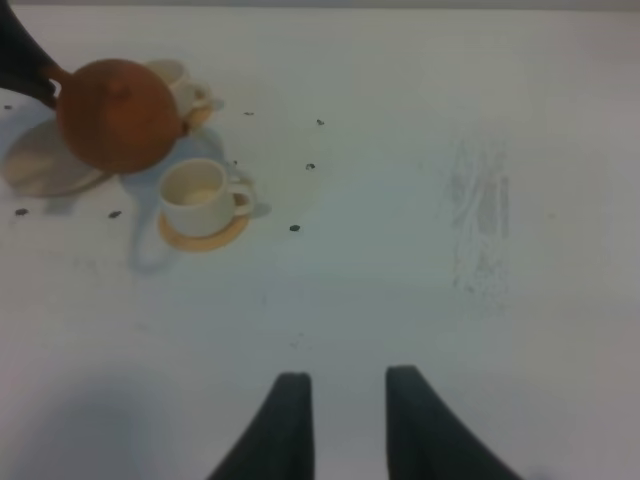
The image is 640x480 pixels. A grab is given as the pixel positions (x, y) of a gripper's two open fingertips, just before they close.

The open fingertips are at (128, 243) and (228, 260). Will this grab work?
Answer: No

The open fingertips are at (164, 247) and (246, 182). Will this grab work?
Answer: Yes

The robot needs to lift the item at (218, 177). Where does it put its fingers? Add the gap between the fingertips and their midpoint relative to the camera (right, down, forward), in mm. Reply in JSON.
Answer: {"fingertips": [[153, 226], [264, 193]], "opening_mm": 90, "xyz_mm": [-89, -25, 483]}

